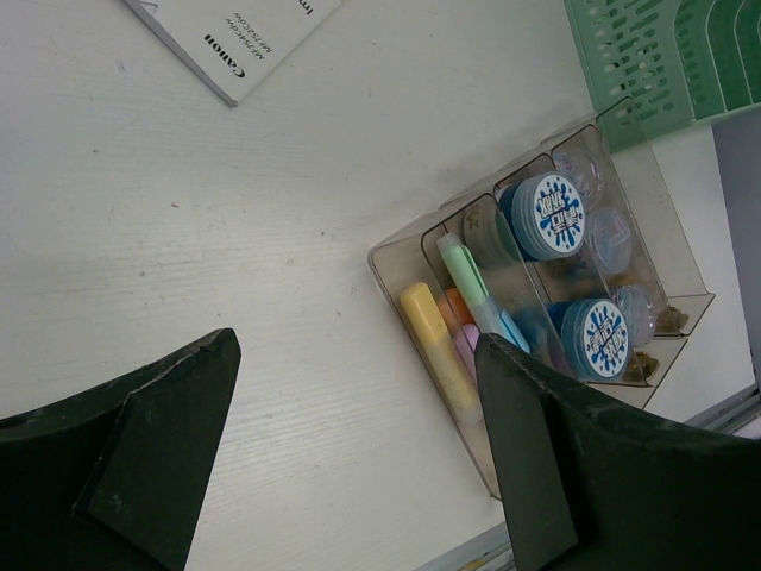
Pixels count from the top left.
Q1. Relative to where the hand is now, is the yellow highlighter at (x=450, y=374) left or right?
A1. right

Q2. Ignoring left-right and up-down, how far ahead of the fingers along the approach axis is the yellow highlighter at (x=450, y=374), in metres? Digits only.
A2. 0.087

